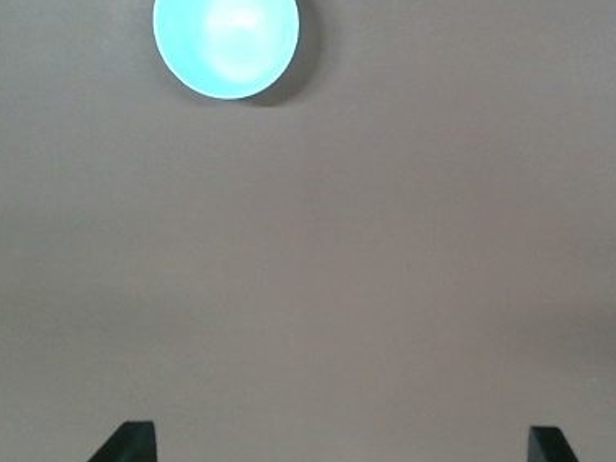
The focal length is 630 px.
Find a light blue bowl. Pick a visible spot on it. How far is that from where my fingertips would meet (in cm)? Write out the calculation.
Where the fingertips would meet: pixel (348, 439), depth ≈ 16.4 cm
Light blue bowl: pixel (224, 7), depth ≈ 54.4 cm
Forward = object depth - fingertip depth = 54.4 - 16.4 = 38.0 cm
Right of the fingertips ≈ -13.2 cm
Down from the fingertips ≈ -23.5 cm
Total distance = √(forward² + right² + down²) = √(38.0² + (-13.2)² + (-23.5)²) = 46.6 cm
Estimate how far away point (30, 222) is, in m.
0.596
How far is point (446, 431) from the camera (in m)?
0.611
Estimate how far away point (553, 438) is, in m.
0.138
